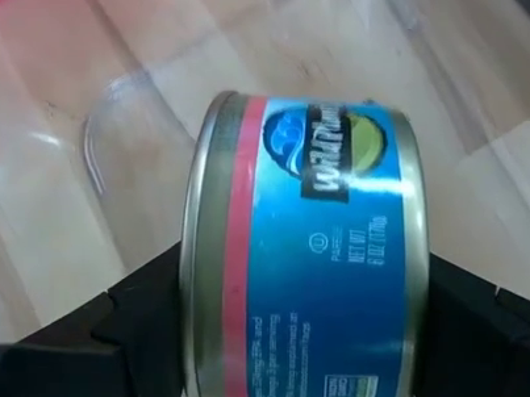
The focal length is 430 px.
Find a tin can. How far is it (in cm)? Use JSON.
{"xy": [299, 262], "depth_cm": 7.6}
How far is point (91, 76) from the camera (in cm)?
18.8
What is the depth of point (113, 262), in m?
0.176
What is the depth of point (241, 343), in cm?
7.7
